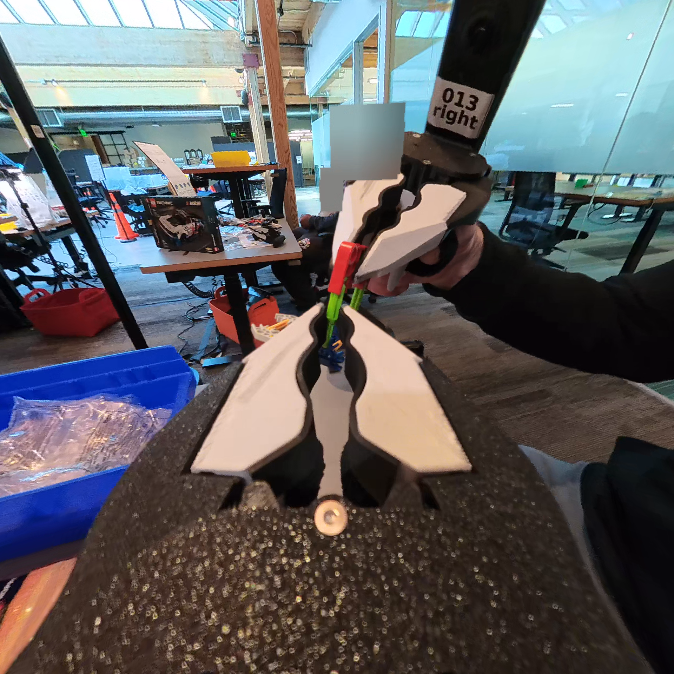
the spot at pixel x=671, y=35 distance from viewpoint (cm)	113.5
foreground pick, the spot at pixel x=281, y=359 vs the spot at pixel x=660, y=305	spot at pixel x=281, y=359
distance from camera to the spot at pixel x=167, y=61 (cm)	481.9
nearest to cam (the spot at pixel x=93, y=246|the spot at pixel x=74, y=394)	spot at pixel x=74, y=394
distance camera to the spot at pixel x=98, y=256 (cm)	109.6
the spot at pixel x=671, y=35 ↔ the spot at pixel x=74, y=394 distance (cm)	227.3
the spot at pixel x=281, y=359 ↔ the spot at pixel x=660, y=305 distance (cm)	41.2
